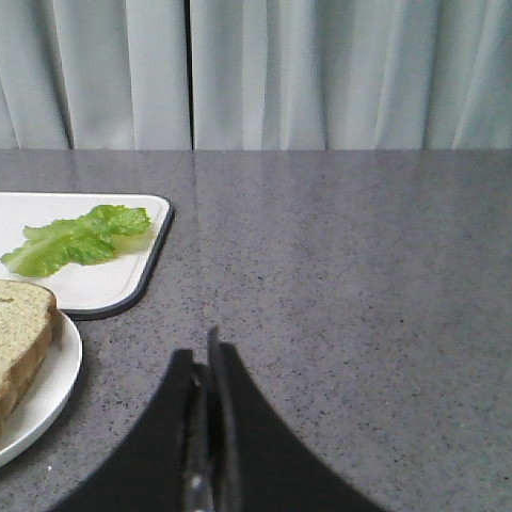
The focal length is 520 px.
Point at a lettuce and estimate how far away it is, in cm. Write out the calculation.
Position in the image: (81, 240)
Edge pixels: (3, 262), (149, 219)
Apparent size = √((149 − 3)² + (262 − 219)²) = 152 px
Actual size ≈ 14.9 cm
Distance from the camera = focal length × actual size ÷ apparent size = 520 × 14.9 ÷ 152 = 51.0 cm
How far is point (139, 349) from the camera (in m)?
0.410
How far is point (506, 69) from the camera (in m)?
0.717
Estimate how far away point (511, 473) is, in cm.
30.3
